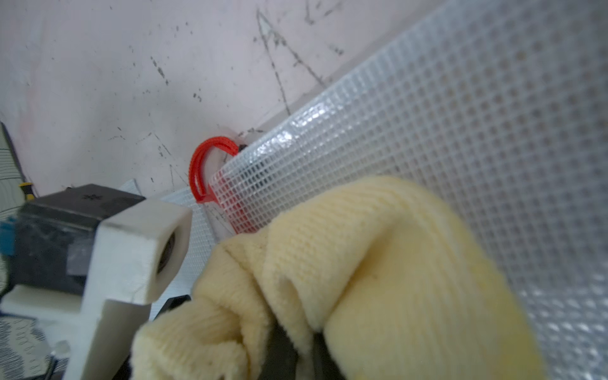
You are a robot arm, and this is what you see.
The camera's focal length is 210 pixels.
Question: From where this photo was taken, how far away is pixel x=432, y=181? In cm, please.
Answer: 6.9 cm or so.

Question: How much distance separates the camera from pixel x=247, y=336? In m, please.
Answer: 0.075 m from the camera.

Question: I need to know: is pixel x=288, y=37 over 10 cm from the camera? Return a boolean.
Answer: False

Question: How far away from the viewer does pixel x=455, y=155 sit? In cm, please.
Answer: The camera is 6.4 cm from pixel x=455, y=155.

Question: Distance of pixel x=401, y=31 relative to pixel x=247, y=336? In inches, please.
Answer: They're about 4.2 in apart.

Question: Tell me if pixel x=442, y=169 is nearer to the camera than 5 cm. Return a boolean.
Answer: False

